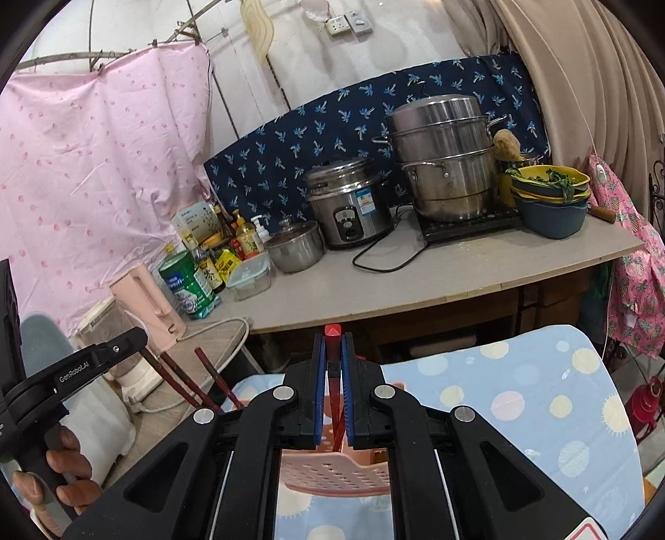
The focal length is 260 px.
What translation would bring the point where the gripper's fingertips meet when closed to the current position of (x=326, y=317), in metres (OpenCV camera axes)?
(-0.018, 0.044, 0.405)

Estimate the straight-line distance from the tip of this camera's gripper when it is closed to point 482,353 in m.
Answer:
0.32

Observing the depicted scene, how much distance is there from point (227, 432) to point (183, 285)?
30.05 inches

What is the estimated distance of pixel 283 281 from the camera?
77.6 cm

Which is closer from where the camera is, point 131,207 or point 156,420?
point 156,420

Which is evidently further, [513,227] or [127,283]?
[513,227]

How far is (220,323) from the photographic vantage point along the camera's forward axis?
614 millimetres

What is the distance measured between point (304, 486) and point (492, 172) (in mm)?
751

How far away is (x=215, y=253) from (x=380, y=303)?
2.233 feet

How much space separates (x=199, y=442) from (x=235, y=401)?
228mm

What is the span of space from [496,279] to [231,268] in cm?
84.8

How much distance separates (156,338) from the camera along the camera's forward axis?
56.1 centimetres

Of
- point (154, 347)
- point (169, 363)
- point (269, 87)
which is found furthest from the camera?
point (269, 87)

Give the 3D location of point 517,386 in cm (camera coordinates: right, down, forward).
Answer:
(25.1, 14.8, 26.5)

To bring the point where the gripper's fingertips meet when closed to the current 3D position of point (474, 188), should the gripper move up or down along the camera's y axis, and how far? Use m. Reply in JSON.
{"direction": "up", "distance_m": 0.258}

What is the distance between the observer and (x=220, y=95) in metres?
0.91

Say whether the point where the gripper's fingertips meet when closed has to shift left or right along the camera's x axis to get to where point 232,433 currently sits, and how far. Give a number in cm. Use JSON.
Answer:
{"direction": "left", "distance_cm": 3.1}

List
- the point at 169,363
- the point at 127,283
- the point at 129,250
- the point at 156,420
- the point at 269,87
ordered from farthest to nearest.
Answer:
1. the point at 269,87
2. the point at 129,250
3. the point at 127,283
4. the point at 156,420
5. the point at 169,363

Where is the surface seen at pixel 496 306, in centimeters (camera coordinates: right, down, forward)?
(41.5, 6.9, 56.2)

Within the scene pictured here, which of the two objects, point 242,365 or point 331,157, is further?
point 331,157

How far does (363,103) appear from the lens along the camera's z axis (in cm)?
77.2

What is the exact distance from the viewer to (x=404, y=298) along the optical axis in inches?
19.60

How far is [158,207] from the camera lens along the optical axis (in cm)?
81.0

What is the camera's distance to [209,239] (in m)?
0.98

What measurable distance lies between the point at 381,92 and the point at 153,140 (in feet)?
2.89

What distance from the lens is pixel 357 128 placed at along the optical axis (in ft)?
2.73

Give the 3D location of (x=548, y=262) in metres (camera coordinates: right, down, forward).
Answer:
(0.448, -0.035, 0.402)
